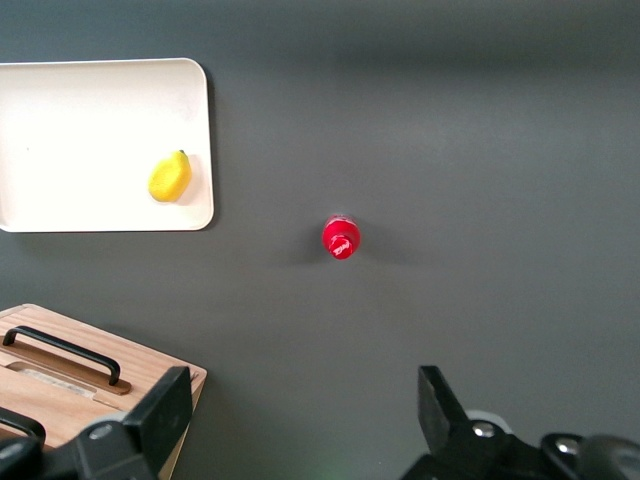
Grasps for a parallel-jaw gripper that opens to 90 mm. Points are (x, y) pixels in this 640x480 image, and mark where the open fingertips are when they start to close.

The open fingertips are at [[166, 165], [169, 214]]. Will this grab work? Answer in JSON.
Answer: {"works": false, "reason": "finger_hits_object"}

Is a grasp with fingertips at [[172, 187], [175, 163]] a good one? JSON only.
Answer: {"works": false, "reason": "too_narrow"}

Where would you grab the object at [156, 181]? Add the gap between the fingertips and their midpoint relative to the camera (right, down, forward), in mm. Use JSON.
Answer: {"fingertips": [[149, 163], [199, 190]], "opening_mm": 89, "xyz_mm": [-237, -100, 605]}

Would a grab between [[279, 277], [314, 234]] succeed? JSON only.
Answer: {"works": false, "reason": "misses"}

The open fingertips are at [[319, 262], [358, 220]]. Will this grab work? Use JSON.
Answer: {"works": true}

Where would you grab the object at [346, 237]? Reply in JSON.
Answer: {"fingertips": [[317, 241], [360, 238]]}

